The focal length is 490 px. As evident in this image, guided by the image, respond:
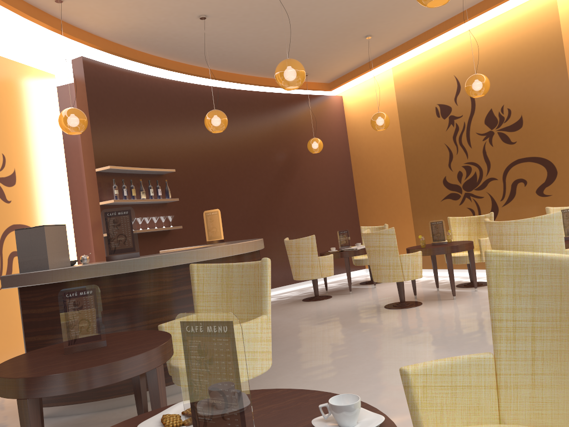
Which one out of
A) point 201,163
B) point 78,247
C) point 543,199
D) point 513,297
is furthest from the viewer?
point 201,163

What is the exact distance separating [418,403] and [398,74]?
8300 mm

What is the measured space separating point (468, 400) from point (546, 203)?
618 cm

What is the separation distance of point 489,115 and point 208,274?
19.2 feet

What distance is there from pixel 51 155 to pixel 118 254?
12.0 feet

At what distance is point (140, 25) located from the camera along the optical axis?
635 cm

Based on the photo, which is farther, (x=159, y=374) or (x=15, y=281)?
(x=15, y=281)

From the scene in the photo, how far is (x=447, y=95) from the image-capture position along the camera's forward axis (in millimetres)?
8191

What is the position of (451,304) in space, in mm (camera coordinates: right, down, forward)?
(2020, 1099, 5963)

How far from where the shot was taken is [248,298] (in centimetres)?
331

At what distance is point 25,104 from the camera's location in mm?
6514

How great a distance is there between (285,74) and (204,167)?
3966mm

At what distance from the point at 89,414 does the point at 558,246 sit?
159 inches

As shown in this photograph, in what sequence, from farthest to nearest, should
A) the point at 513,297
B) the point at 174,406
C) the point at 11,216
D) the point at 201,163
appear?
1. the point at 201,163
2. the point at 11,216
3. the point at 513,297
4. the point at 174,406

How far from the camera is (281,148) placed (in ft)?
31.2

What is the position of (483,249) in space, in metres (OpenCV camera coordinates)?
(2.76, 0.50, 6.84)

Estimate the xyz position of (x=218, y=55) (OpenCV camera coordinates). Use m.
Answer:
(-1.05, -2.48, 7.76)

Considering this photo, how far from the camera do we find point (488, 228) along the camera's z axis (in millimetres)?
4670

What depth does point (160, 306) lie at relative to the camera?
3.83 metres

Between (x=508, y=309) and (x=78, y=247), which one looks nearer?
(x=508, y=309)

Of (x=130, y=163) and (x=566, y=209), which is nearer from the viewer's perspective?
(x=566, y=209)

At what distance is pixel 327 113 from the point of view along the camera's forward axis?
33.5 ft

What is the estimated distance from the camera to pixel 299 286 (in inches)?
376
